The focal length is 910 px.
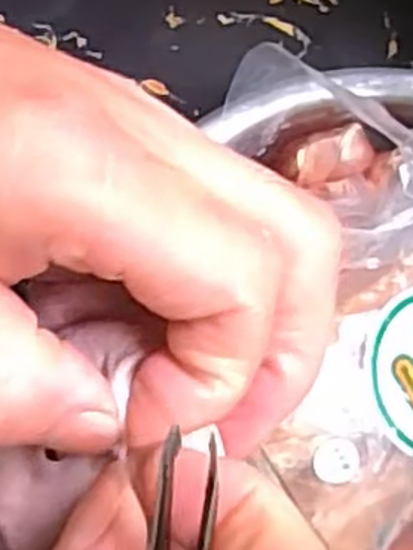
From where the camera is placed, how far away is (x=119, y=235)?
15.4 centimetres

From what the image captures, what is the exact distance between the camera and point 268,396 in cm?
18.8

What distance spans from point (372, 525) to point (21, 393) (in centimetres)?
37.9

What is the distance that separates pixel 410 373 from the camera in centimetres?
48.4

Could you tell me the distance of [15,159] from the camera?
14.9cm

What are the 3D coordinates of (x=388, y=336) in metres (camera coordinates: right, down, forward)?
(0.096, 0.032, 0.484)

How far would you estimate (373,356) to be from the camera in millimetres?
480

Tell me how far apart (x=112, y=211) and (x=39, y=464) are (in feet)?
0.201

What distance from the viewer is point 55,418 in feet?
0.550

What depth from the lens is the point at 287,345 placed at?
185mm

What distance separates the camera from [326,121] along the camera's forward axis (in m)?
0.534

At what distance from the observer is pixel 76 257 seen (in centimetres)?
15.8

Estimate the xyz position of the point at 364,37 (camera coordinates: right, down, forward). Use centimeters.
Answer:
(11.9, -17.8, 66.7)

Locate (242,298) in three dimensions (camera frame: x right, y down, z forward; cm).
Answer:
(0.6, 0.4, 16.2)
